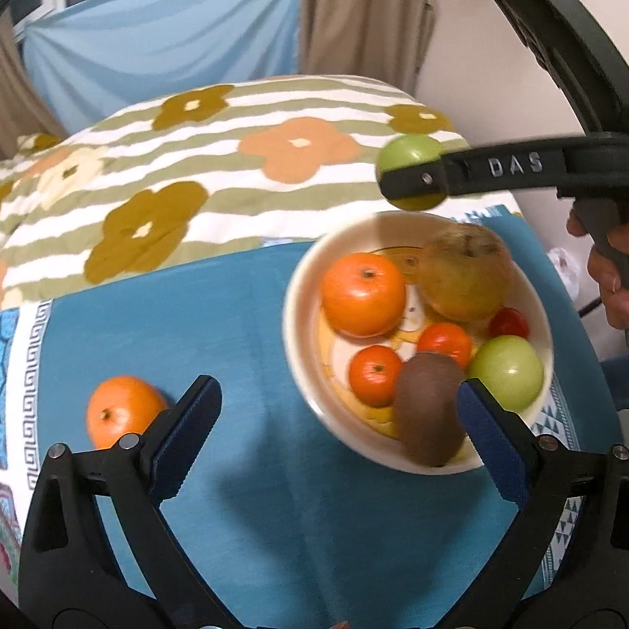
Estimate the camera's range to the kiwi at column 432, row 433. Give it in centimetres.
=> 13.1 centimetres
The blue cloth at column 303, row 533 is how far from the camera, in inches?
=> 5.5 inches
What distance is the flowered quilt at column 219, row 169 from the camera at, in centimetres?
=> 56.8 centimetres
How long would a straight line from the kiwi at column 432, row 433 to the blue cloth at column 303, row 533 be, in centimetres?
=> 10.4 centimetres
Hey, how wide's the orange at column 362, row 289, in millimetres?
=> 53 millimetres
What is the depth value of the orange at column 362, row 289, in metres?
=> 0.177 metres
